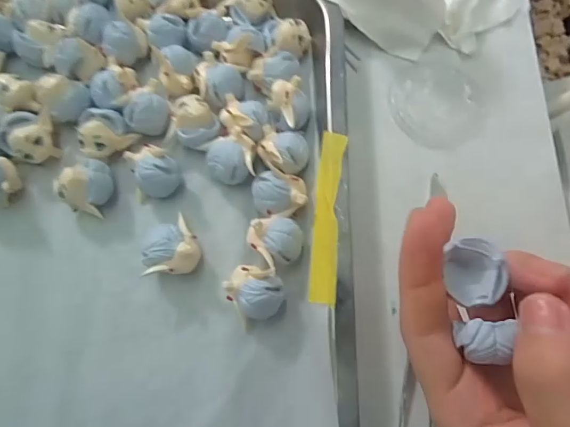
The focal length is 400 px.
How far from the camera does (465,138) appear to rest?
0.25 m

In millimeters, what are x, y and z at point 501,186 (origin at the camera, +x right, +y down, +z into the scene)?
(126, -16, 235)

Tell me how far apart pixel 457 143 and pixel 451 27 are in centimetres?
7.8

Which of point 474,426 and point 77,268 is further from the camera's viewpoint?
point 77,268

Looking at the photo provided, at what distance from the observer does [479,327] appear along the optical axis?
0.13 metres

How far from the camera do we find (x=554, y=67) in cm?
45.7

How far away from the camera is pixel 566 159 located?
0.868 ft

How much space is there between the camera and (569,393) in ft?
0.35

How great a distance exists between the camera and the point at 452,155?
242 millimetres

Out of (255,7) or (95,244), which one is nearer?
(95,244)

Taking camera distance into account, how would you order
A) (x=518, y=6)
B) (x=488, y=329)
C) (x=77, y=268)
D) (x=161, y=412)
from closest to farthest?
(x=488, y=329) < (x=161, y=412) < (x=77, y=268) < (x=518, y=6)

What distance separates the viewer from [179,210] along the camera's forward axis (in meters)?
0.22

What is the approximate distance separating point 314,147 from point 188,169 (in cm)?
7.3

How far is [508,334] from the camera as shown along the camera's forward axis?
0.13m

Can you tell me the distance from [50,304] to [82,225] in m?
0.04

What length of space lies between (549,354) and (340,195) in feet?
0.38

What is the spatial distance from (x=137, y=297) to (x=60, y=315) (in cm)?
3.9

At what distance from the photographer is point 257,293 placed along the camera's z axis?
0.19 meters

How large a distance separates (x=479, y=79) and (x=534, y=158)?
61 millimetres

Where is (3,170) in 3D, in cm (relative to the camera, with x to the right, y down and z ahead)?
(-14.4, -2.2, 20.7)

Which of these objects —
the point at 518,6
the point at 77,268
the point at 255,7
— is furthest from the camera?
the point at 518,6

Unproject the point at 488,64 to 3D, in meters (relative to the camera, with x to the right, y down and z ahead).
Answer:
(0.132, -0.097, 0.262)

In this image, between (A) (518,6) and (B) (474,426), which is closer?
(B) (474,426)
